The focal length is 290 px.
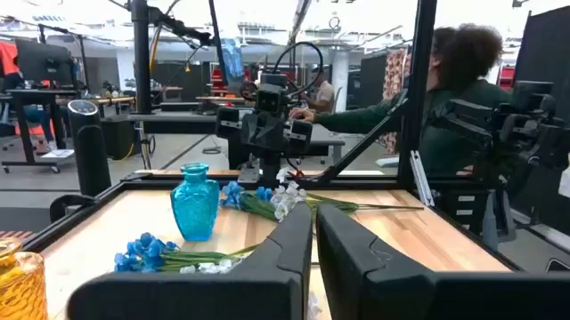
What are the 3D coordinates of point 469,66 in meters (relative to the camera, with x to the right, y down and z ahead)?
(0.579, -0.307, 0.908)

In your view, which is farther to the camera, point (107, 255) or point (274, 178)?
point (274, 178)

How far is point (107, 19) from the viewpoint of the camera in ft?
14.375

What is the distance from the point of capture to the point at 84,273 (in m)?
0.397

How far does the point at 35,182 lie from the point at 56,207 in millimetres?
3293

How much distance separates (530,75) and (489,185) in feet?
7.529

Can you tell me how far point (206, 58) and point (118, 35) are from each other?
1.363 meters

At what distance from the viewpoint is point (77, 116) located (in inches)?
52.58

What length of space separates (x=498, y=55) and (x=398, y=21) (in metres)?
4.395

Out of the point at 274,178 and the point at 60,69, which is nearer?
the point at 274,178

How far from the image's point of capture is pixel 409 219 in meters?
0.593

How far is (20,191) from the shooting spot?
2.754 metres

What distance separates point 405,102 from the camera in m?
0.706

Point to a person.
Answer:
[445, 98]

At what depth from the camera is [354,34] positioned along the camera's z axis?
15.857 ft

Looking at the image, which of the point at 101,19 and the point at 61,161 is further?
the point at 101,19

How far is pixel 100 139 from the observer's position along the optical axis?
1400mm

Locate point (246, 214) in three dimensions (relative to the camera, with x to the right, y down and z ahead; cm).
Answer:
(-8.4, 10.7, 59.1)
